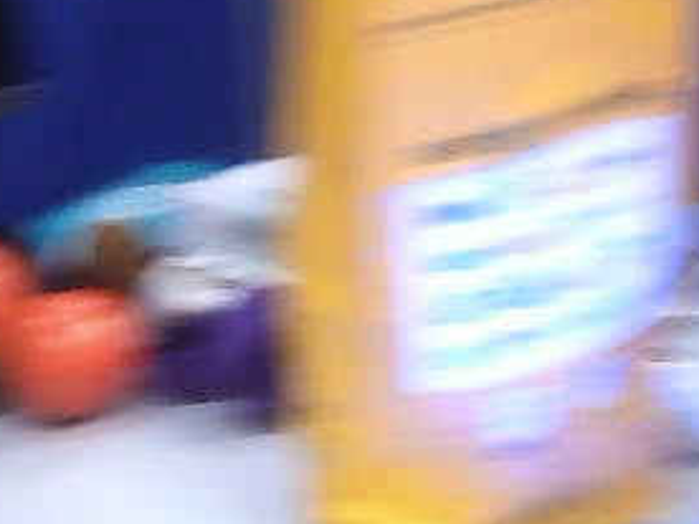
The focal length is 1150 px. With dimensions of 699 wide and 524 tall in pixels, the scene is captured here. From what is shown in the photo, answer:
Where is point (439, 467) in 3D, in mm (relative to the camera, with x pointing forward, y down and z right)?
(473, 85, 38)

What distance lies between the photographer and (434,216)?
429mm

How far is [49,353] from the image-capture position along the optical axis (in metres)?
0.659

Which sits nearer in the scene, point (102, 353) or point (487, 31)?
point (487, 31)

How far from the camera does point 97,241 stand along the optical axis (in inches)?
30.37

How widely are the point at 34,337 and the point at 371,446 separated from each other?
27.4 cm

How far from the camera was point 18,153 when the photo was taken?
0.915 metres

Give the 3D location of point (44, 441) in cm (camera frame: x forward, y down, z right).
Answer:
(66.9, 10.6, -18.1)

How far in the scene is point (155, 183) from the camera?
3.080 feet

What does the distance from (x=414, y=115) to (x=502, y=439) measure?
149 mm

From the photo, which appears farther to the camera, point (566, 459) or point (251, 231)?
point (251, 231)

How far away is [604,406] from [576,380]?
23 mm

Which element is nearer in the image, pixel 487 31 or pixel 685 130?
pixel 487 31

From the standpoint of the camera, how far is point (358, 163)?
0.412m

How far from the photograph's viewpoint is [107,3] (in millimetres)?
964

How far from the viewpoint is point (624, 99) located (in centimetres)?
44.9

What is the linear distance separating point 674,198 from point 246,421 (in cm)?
30.0

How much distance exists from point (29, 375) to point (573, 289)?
34.3cm

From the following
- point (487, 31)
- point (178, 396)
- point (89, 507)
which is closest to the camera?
point (487, 31)

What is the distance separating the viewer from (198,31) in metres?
1.057

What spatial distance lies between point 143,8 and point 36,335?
42.1 cm

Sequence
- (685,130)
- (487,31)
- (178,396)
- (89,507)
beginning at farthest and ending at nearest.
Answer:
(178,396) > (89,507) > (685,130) > (487,31)

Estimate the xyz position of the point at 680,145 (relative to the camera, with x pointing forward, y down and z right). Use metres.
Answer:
(0.472, -0.045, 0.131)
